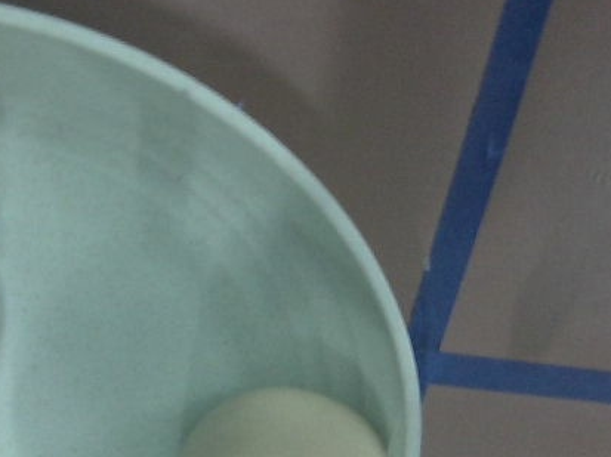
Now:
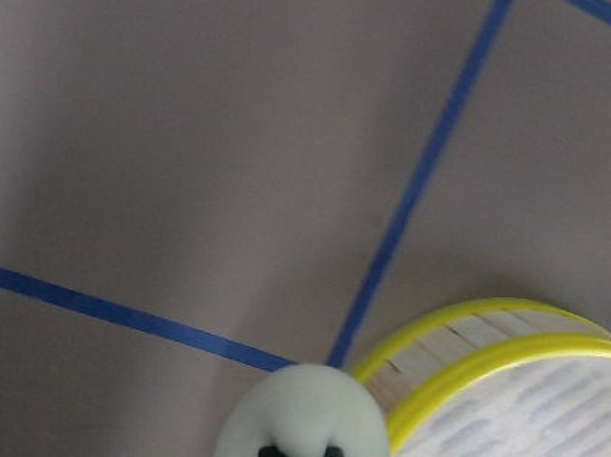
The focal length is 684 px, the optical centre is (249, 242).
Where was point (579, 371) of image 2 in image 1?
out of view
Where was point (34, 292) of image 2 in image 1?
out of view
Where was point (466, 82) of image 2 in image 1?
out of view
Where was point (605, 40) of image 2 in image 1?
out of view
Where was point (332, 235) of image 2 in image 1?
out of view
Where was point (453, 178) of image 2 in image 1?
out of view
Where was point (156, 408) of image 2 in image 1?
out of view
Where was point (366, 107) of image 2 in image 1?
out of view
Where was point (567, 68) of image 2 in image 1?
out of view
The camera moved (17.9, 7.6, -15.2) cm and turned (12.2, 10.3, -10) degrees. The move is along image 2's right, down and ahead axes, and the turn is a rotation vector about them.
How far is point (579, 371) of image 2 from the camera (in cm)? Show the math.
In image 1: out of view, so can't triangulate
Depth by eye ≈ 37.3 cm
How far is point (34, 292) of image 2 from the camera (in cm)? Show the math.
In image 1: out of view, so can't triangulate
Depth by eye ≈ 33.9 cm
